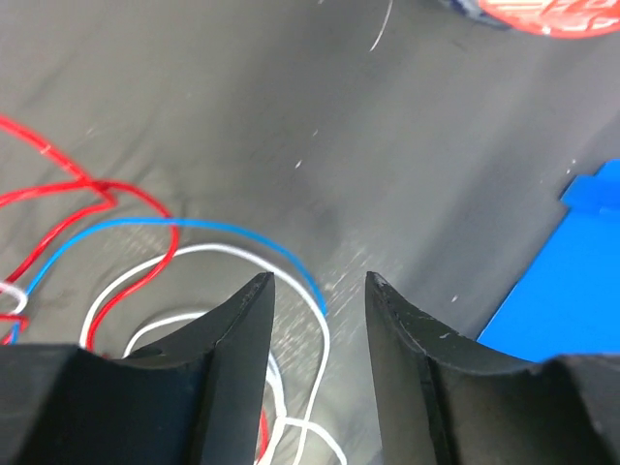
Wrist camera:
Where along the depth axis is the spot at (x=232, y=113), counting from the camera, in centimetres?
Estimated at 15.3 cm.
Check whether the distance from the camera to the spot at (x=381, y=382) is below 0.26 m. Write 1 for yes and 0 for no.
1
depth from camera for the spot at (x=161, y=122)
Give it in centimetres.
It's about 14.9 cm away.
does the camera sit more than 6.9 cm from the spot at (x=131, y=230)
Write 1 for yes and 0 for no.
1
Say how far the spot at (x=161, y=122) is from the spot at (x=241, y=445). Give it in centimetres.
About 12.0 cm apart.
